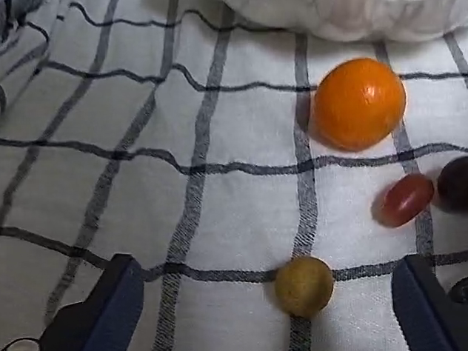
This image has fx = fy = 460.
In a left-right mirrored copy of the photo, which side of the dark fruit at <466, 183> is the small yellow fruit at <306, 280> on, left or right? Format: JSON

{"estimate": "right"}

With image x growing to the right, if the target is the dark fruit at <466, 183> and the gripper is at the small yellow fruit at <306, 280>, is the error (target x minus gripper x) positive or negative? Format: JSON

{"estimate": "positive"}

